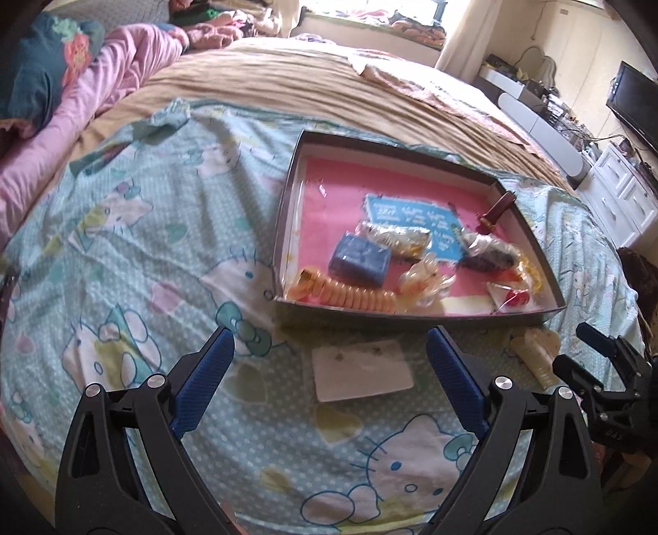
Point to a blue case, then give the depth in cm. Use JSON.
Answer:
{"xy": [360, 264], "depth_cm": 18.1}

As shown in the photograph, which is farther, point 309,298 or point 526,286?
point 526,286

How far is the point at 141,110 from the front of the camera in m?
0.363

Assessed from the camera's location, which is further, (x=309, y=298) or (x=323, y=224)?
(x=323, y=224)

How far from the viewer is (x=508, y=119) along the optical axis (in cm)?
86.2

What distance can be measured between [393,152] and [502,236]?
0.609ft

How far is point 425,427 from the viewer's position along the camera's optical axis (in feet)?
0.459

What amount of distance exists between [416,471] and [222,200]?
281 mm

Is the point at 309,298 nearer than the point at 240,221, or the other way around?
the point at 309,298

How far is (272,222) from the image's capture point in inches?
8.48

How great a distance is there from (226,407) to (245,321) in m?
0.061

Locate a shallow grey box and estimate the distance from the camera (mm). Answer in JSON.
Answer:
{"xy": [415, 319], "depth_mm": 152}

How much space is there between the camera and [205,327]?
0.154 metres

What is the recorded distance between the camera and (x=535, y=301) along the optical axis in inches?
8.23

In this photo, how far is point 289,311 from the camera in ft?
0.492

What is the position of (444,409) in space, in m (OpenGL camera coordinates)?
(0.085, -0.107, -0.149)

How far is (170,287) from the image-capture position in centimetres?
16.9

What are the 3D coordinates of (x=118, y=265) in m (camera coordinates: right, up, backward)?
(-0.187, -0.002, -0.168)

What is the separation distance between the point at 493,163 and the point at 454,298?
0.396 meters

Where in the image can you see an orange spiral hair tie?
(350, 292)
